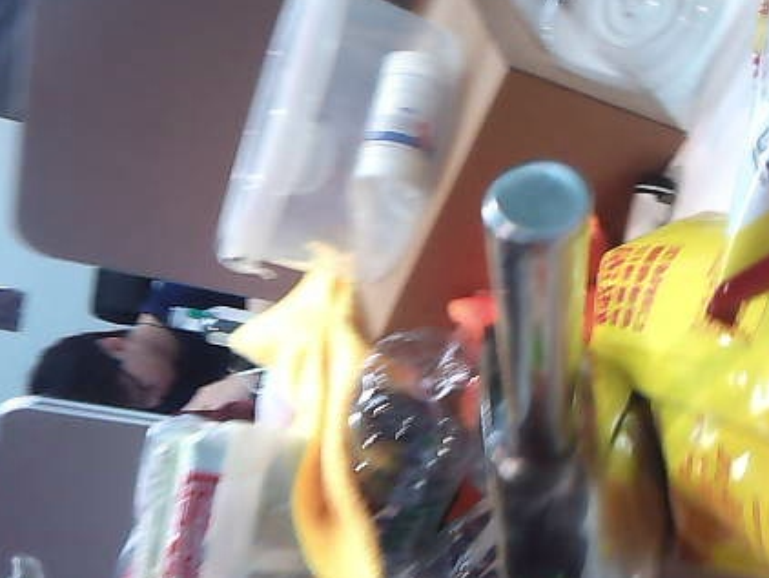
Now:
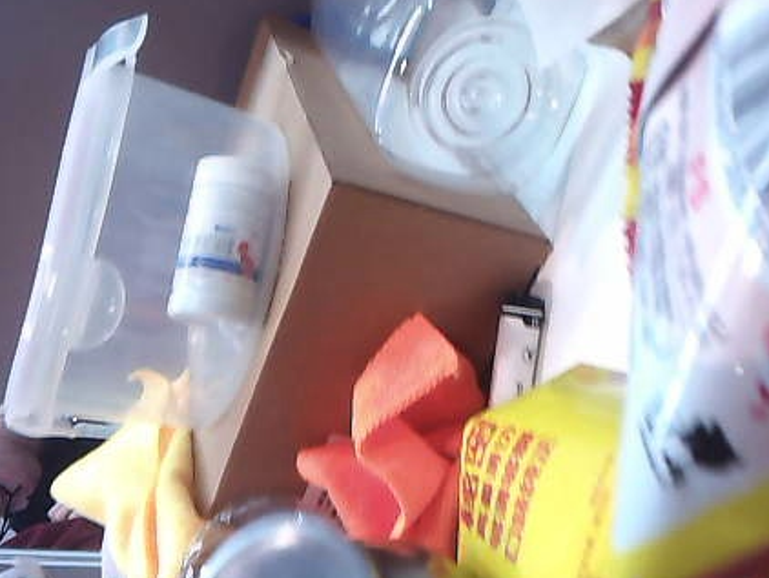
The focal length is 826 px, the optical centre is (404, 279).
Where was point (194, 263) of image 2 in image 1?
[381, 137]
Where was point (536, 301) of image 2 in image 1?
[668, 183]
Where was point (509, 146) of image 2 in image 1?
[659, 48]
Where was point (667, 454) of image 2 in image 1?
[768, 161]
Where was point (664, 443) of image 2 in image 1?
[766, 154]
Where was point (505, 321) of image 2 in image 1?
[639, 196]
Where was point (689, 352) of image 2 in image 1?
out of view
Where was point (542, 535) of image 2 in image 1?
[667, 304]
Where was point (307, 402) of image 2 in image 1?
[464, 257]
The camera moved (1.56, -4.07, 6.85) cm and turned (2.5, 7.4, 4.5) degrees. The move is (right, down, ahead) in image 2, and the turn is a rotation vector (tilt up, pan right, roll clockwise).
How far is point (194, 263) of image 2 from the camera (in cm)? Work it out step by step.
Same point in image 1: (381, 137)
Lens distortion: small
With the camera's turn undone = (381, 137) rotated by (-2.5, -7.4, -4.5) degrees = (264, 179)
Parallax in y = 179 − 263 = -84 px
Pixels from centre = 179 − 279 = -100 px
Depth = (focal length × move down − pixels from centre × move ahead) / parallax = (826 × (-4.07) − (-100) × 6.85) / (-84) = (-3361.82 − (-685)) / (-84) = -2676.82 / (-84) = 31.9 cm
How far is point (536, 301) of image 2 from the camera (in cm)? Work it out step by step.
Same point in image 1: (668, 183)
Lens distortion: small
With the camera's turn undone = (668, 183) rotated by (-2.5, -7.4, -4.5) degrees = (547, 206)
Parallax in y = 206 − 301 = -95 px
Pixels from centre = 206 − 279 = -73 px
Depth = (focal length × move down − pixels from centre × move ahead) / parallax = (826 × (-4.07) − (-73) × 6.85) / (-95) = (-3361.82 − (-500.05)) / (-95) = -2861.77 / (-95) = 30.1 cm
